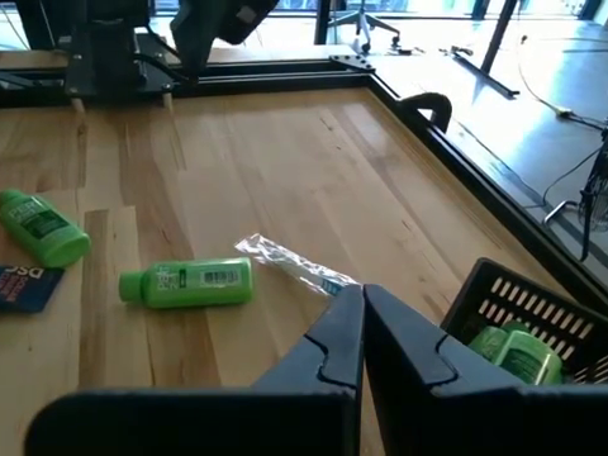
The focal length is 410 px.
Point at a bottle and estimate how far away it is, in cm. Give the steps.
Pixel: (43, 232)
Endpoints: (21, 246), (54, 209)
Apparent size = sqrt((54 - 21)^2 + (246 - 209)^2) = 50 px
Physical size: about 3.8 cm
Depth = focal length * physical size / apparent size = 410 * 3.8 / 50 = 31.2 cm
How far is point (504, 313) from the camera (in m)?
0.327
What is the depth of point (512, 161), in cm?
224.5
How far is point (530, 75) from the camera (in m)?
3.186
